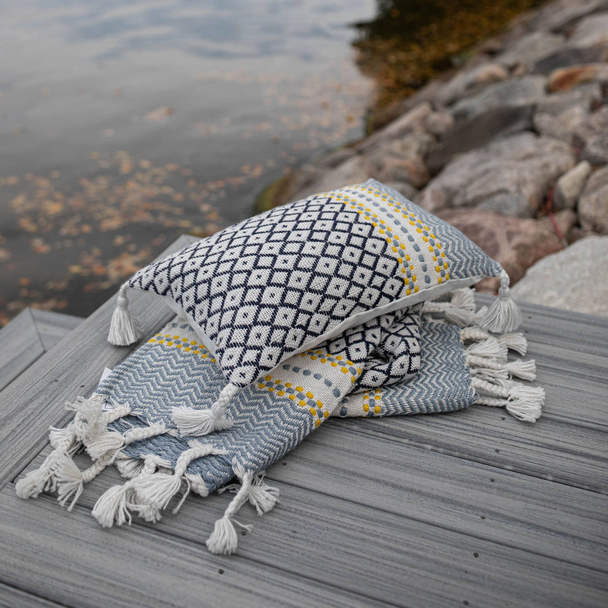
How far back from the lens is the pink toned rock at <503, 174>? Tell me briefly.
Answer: 191.4 cm, roughly.
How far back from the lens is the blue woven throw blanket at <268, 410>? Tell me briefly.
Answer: 106.3 cm, roughly.
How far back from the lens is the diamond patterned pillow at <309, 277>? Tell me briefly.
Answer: 106.5 cm, roughly.
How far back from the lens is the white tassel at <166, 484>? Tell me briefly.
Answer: 97.8 cm, roughly.
